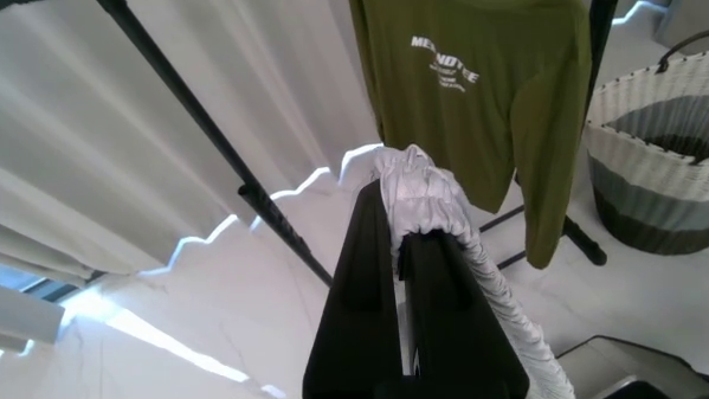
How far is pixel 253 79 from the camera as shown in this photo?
123.6 cm

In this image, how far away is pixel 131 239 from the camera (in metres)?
1.47

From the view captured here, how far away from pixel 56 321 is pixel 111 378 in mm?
418

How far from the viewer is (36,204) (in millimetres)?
1228

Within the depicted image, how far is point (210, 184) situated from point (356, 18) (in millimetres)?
973

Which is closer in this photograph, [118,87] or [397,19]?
[397,19]

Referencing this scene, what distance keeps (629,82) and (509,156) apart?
0.52 meters

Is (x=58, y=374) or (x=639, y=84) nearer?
(x=639, y=84)

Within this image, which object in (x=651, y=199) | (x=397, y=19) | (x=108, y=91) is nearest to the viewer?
(x=397, y=19)

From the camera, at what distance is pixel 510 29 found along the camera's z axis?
19.80 inches

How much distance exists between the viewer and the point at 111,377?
141.1 cm

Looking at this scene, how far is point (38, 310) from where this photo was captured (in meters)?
1.53

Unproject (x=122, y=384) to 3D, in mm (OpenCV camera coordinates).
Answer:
(-844, 674, 1383)

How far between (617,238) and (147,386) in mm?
1658

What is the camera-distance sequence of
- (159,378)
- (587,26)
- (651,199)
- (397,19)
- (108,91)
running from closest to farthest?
(587,26) < (397,19) < (651,199) < (108,91) < (159,378)

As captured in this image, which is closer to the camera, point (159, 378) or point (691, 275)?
point (691, 275)

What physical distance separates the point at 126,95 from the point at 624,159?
134.0 cm

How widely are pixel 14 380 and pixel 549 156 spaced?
206.1cm

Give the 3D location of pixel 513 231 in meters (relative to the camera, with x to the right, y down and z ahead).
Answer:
(0.539, 0.109, 1.294)

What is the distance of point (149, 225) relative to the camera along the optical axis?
1.51m

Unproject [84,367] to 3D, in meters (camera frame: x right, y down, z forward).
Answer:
(-1.042, 0.651, 1.467)

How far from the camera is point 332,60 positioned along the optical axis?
51.51 inches

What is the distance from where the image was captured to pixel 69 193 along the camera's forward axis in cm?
123.6
